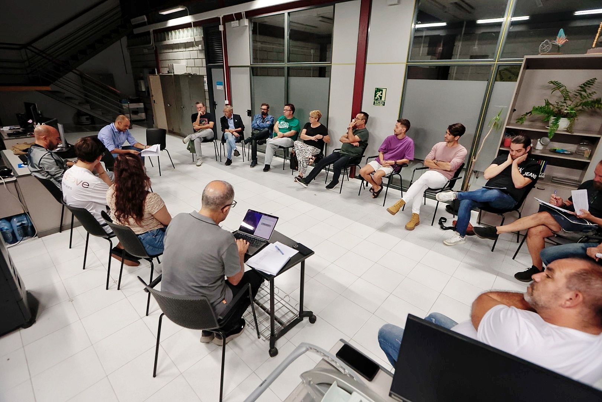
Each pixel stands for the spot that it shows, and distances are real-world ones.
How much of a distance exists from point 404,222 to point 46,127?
14.4 ft

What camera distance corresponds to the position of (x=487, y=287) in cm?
268

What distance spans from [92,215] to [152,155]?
2.73 meters

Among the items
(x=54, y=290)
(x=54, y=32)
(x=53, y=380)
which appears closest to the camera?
(x=53, y=380)

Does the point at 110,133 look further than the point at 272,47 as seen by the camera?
No

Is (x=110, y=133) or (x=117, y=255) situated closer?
(x=117, y=255)

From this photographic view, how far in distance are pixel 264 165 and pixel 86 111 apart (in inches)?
272

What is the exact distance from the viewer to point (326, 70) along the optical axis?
17.3 feet

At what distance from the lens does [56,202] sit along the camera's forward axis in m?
3.34

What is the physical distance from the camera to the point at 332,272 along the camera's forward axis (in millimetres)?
2836

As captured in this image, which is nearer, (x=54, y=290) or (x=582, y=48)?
(x=54, y=290)

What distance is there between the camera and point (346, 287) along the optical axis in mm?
2641

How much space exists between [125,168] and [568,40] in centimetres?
472

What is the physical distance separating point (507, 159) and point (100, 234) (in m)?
4.25

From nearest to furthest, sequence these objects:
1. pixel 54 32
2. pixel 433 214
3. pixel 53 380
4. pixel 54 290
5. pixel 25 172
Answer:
1. pixel 53 380
2. pixel 54 290
3. pixel 25 172
4. pixel 433 214
5. pixel 54 32

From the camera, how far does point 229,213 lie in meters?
3.95

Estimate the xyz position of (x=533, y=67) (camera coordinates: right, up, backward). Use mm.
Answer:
(2695, 1542, -3301)

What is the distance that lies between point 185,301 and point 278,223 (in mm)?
2322

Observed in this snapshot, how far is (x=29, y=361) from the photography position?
6.26ft

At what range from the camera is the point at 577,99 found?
10.3ft

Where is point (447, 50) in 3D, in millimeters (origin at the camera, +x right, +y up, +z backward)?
(2002, 2058, -3902)

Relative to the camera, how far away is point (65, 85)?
8.96 m

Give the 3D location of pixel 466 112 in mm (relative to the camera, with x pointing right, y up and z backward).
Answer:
(2282, 1217, -3930)
